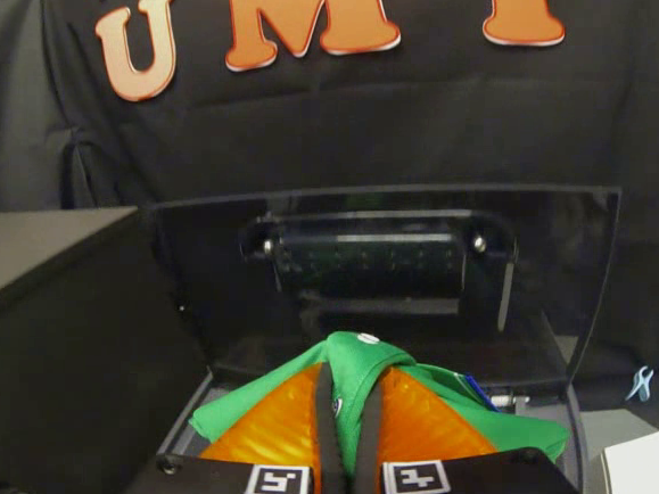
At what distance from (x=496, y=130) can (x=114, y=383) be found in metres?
0.769

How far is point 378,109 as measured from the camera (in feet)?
2.267

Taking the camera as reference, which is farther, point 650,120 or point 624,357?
point 624,357

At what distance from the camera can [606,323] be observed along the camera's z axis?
0.797 metres

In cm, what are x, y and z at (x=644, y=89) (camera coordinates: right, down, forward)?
(64.5, -35.2, 48.7)

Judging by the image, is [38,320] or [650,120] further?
[650,120]

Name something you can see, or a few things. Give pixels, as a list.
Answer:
- washing machine (578, 428)
- green garment (355, 360)

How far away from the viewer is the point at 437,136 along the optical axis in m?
0.685

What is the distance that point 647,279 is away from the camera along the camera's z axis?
0.688 m

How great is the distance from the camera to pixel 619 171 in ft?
1.963

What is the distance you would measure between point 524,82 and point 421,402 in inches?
28.02

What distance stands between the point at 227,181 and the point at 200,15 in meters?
0.495

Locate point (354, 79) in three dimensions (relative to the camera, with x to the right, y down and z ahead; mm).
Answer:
(47, -380, 668)

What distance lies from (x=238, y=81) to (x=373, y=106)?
32.2 centimetres

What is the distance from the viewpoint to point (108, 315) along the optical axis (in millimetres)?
329

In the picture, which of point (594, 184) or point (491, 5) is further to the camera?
point (594, 184)

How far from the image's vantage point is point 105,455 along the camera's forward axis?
281 millimetres

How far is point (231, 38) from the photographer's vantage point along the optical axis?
68.9cm
